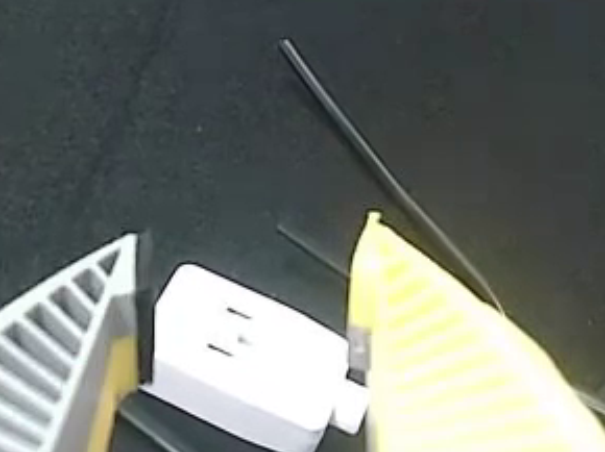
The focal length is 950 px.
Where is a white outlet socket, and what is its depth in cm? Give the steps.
Position in the image: (238, 361)
Edge pixels: (228, 431), (285, 304)
Size in the image = sqrt((285 - 228)**2 + (431 - 304)**2) = 139 px
Actual size ~ 3.3 cm
Distance = focal length * actual size / size in the image = 950 * 3.3 / 139 = 22.6 cm
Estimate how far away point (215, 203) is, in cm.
28.5
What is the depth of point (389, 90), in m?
0.330
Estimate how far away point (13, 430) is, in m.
0.088
